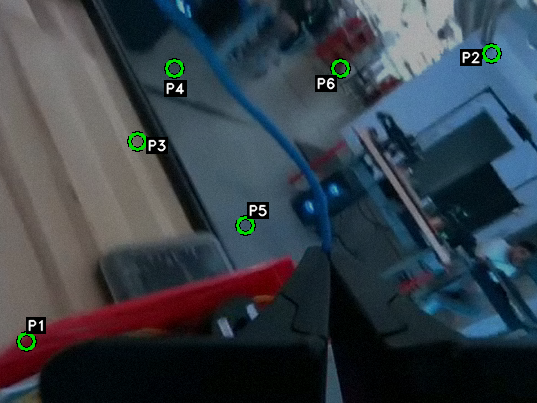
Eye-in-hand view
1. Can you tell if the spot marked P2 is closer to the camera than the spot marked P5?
No.
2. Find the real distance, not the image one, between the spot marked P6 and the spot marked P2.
Roughly 1.49 m.
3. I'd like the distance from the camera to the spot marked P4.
2.54 m.
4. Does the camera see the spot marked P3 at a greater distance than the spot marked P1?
Yes.
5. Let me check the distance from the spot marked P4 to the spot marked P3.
That's roughly 2.27 m.
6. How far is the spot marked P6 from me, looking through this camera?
It's about 3.98 m away.
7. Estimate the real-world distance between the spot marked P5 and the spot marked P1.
Looks like 1.98 m.
